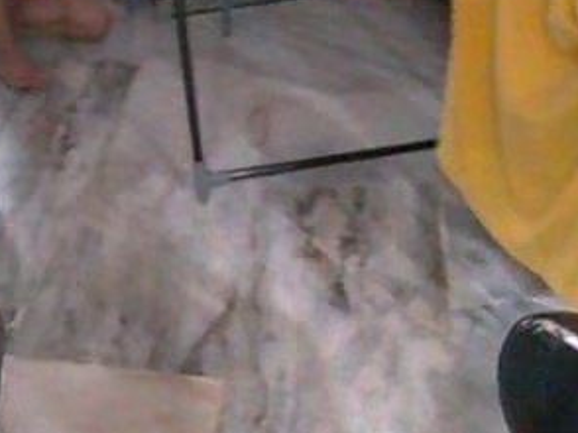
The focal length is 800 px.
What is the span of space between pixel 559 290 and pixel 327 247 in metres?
0.36

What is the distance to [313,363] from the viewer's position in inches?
42.35

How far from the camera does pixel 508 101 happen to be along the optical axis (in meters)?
0.94

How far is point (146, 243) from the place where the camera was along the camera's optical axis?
1.26 m

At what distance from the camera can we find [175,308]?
1146mm

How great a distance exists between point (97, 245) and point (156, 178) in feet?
0.65

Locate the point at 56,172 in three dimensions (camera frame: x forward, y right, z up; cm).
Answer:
(140.0, -41.7, 7.8)

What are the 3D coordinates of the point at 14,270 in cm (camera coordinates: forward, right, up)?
(119.3, -42.4, -8.3)

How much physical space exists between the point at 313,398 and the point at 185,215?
0.43m

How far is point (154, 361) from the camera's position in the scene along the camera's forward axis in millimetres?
1065

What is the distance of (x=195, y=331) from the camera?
1113mm

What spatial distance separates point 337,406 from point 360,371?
0.225 ft

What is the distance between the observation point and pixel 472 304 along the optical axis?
3.860 feet

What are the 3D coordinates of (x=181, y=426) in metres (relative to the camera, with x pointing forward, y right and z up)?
(0.981, -0.136, -0.265)

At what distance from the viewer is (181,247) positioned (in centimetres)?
125.4

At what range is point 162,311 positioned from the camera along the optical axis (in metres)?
1.14

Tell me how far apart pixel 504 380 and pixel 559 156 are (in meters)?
0.92

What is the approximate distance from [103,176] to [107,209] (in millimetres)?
95
